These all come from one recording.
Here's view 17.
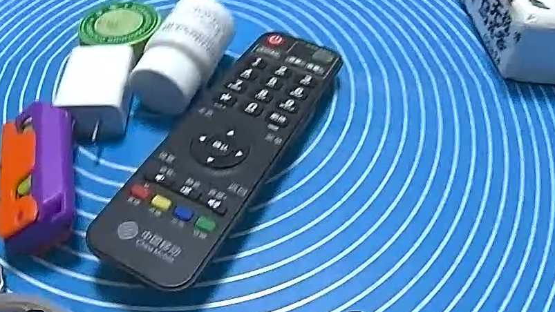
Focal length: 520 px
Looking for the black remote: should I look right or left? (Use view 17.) left
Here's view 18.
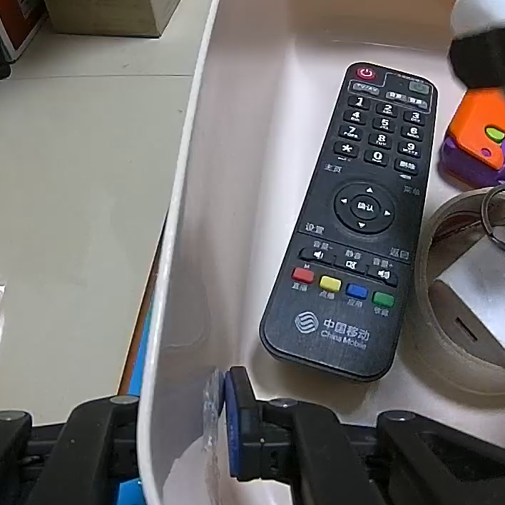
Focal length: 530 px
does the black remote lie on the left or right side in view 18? right
